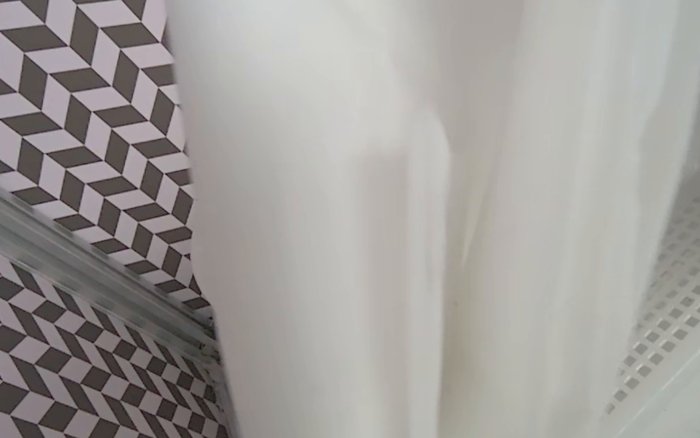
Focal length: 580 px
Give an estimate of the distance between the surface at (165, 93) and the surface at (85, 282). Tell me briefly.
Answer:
It comes to 17.1 cm.
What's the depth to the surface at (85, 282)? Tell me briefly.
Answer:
49.1 cm, roughly.
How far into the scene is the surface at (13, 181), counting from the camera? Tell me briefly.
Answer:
Roughly 43.3 cm.
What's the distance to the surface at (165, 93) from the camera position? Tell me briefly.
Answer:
Approximately 45.1 cm.
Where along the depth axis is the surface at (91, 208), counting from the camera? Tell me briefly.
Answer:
It's roughly 48.2 cm from the lens.
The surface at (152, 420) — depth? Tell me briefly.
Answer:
About 47.3 cm from the camera.
